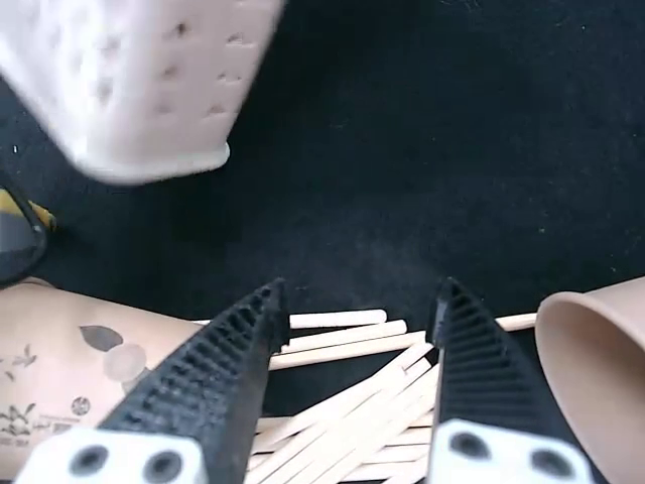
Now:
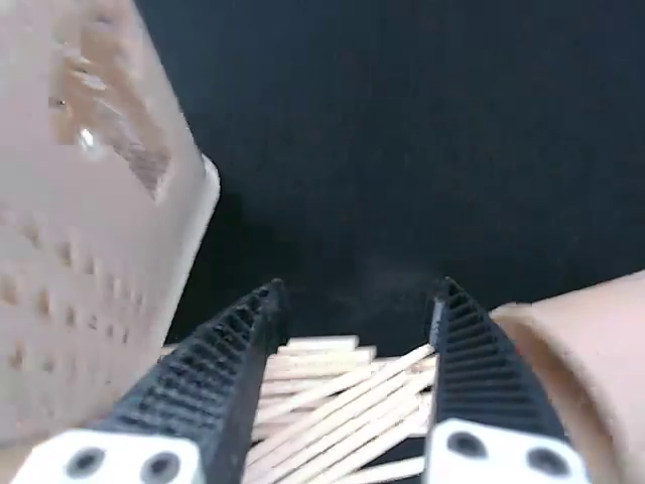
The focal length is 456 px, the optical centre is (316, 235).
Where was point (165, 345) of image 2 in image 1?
hidden
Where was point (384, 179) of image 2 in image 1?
[419, 159]
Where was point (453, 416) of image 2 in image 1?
on the gripper
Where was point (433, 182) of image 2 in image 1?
[480, 158]
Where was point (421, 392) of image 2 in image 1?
hidden
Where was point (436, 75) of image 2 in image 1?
[475, 23]
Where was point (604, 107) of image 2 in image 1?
out of view
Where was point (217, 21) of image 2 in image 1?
out of view
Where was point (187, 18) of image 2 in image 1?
out of view
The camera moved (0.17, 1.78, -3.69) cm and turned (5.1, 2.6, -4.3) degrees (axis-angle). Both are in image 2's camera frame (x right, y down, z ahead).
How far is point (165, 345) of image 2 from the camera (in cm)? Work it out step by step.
Match in image 1: hidden, so can't triangulate
Depth by eye: about 23.7 cm
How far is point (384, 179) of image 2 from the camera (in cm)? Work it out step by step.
Match in image 1: (419, 159)
Lens distortion: small
Corrected for the turn = (419, 159) rotated by (-5.1, -2.6, 4.3) degrees = (400, 208)
Parallax in y = 208 - 179 = 29 px
Pixels from centre = 208 - 235 = -27 px
Depth = (focal length * move down - pixels from centre * move ahead) / parallax = (456 * 1.78 - (-27) * (-3.69)) / 29 = (811.68 - 99.63) / 29 = 712.05 / 29 = 24.6 cm
